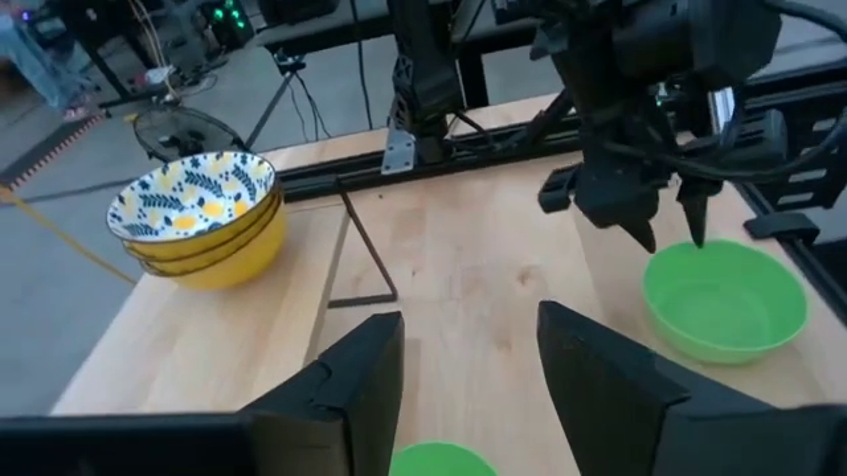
How far apart sideways are the gripper tips and the green bowl near [724, 296], and in what direction in centimeters?
Answer:
26.5 centimeters right
Is the green bowl near [724, 296] beyond where the jaws end up after a 40 centimeters advance along their pointing direction?
Answer:
no
